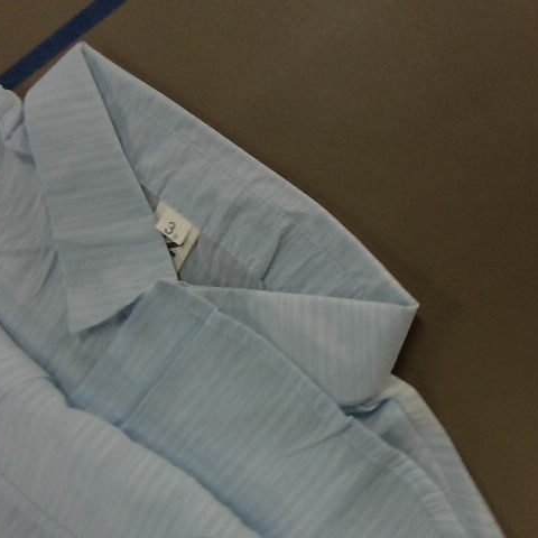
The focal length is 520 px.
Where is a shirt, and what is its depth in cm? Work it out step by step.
Location: (239, 370)
Endpoints: (136, 452), (311, 199)
Apparent span = sqrt((311 - 136)^2 + (452 - 199)^2) = 308 px
Real span ≈ 14.2 cm
Depth = focal length * real span / apparent span = 520 * 14.2 / 308 = 24.0 cm
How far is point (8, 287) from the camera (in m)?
0.257
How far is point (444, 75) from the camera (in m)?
0.222
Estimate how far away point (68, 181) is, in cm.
24.8
